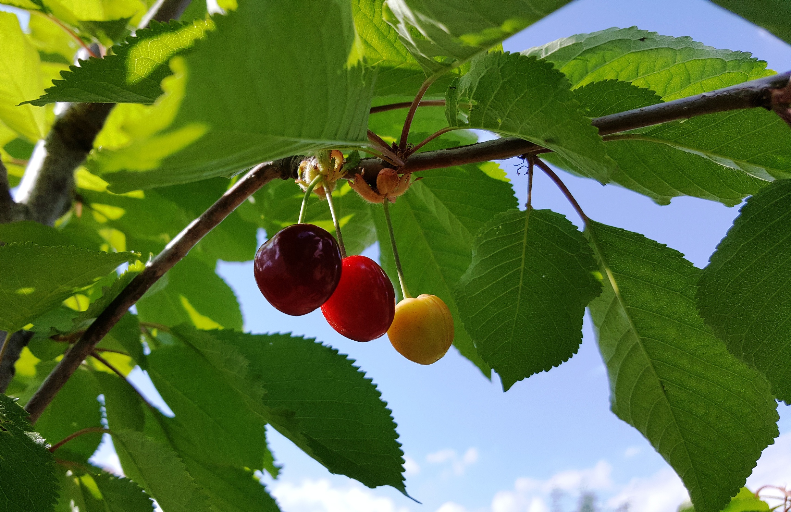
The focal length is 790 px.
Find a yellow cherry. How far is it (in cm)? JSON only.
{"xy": [421, 328], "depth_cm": 21.0}
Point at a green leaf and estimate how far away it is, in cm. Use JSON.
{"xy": [648, 62], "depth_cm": 21.4}
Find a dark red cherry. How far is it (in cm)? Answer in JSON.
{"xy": [298, 268], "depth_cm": 18.2}
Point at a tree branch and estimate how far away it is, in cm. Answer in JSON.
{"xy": [155, 275], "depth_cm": 21.9}
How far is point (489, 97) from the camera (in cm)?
16.8
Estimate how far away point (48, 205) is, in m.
0.293
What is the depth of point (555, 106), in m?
0.159
